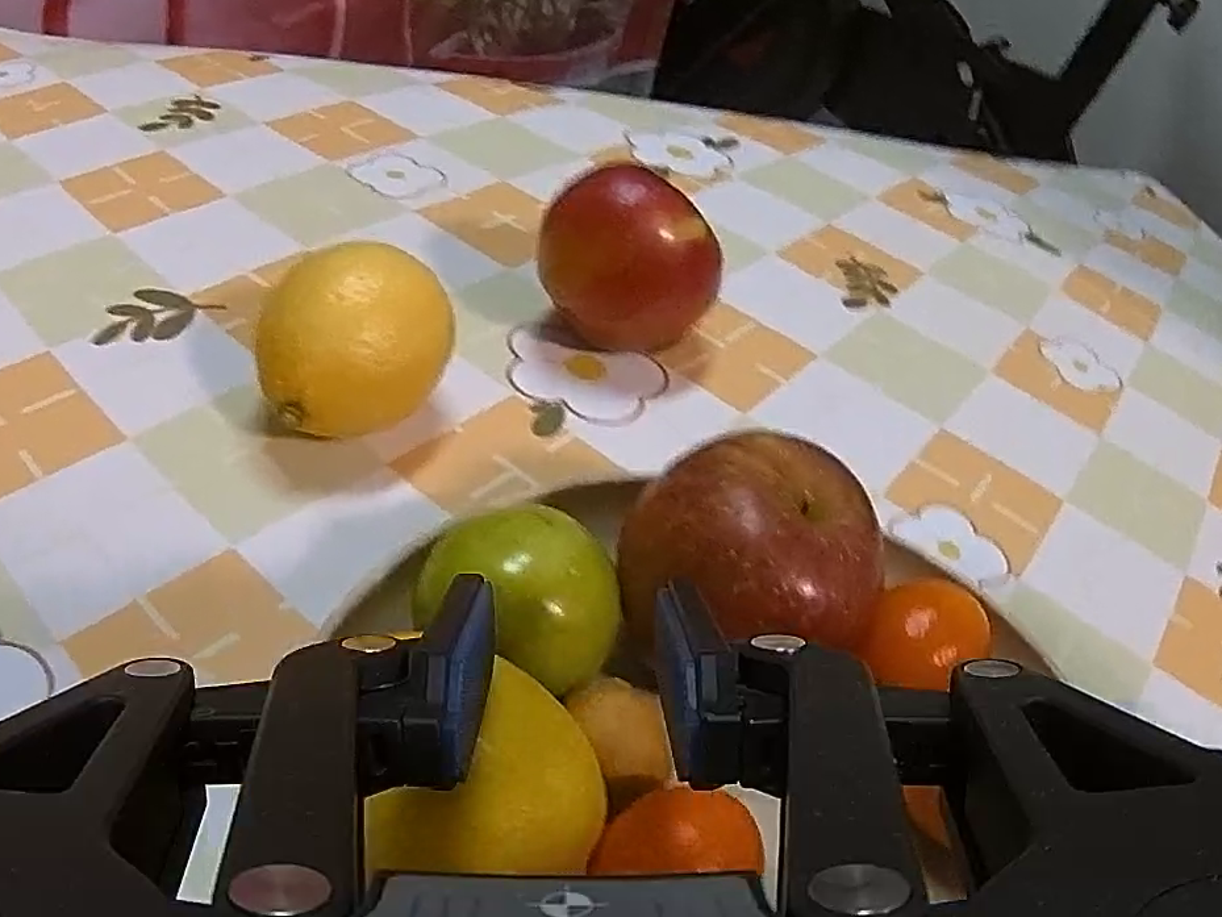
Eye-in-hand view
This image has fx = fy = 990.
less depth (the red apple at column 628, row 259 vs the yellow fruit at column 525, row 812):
The yellow fruit.
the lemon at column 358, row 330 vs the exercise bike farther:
The exercise bike.
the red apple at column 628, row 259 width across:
5.7 centimeters.
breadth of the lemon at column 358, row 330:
5.8 centimeters.
